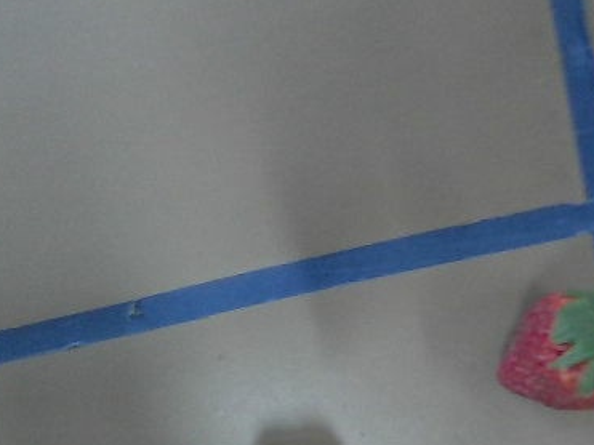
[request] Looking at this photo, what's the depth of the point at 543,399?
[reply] Depth: 18.5 cm.
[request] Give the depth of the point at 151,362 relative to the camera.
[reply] I'd say 22.1 cm.
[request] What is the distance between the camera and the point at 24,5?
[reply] Close to 22.5 cm.
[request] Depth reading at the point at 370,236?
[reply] The depth is 21.0 cm.
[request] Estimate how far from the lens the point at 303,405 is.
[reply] Close to 21.5 cm.
